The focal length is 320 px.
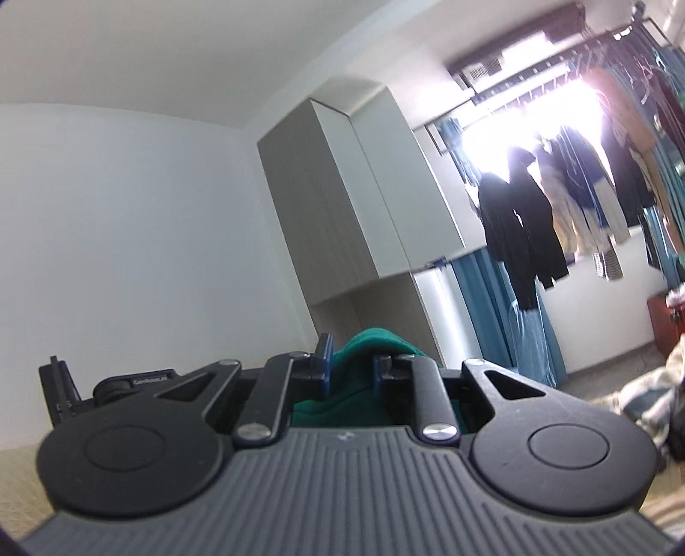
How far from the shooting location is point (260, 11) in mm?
1140

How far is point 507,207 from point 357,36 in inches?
48.76

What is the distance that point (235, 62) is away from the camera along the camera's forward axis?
4.632 feet

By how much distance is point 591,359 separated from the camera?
1.871m

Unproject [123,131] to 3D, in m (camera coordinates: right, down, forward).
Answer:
(-1.252, -0.751, 1.325)

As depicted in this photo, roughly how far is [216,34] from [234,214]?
1.032 metres

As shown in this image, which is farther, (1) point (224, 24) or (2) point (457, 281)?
(2) point (457, 281)

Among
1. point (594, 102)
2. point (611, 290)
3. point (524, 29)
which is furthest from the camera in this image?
point (611, 290)

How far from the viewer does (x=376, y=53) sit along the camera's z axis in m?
1.490

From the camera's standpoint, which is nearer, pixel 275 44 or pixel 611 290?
pixel 275 44

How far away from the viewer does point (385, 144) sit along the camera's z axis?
71.33 inches

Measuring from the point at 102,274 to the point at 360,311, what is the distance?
1512mm

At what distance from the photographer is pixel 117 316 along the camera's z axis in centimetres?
106.7

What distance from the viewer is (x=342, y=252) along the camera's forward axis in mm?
1604

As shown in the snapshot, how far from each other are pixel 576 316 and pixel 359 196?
6.188 ft

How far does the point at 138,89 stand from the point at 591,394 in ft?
11.312

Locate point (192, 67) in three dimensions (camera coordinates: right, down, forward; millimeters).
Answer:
(-846, -1079, 1318)

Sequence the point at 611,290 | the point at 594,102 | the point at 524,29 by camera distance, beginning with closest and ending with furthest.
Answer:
the point at 594,102 → the point at 524,29 → the point at 611,290

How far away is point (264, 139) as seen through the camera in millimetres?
1880

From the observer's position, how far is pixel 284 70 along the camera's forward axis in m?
1.607

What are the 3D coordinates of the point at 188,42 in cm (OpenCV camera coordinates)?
(-80.4, -112.9, 115.1)

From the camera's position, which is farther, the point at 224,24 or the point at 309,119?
the point at 309,119

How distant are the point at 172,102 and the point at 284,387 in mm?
2019
